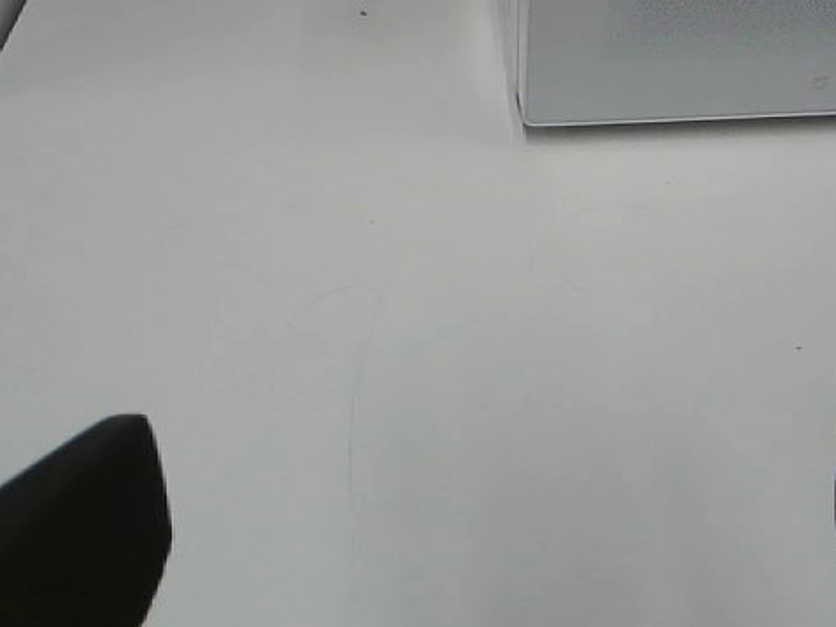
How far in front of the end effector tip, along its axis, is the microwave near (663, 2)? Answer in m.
Around 0.396 m to go.
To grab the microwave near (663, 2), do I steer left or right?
Right, as far as I can tell.
